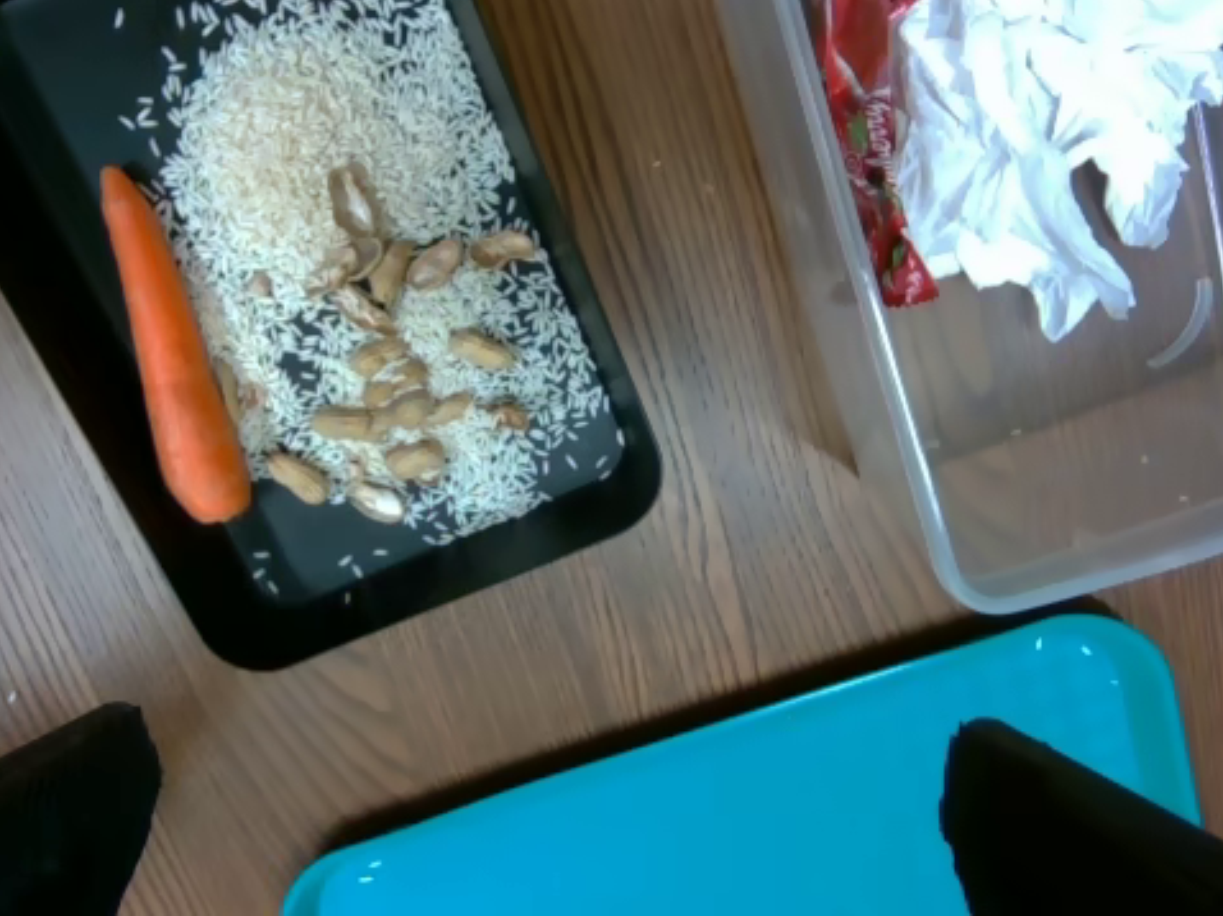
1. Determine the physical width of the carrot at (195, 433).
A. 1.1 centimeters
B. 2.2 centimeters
B
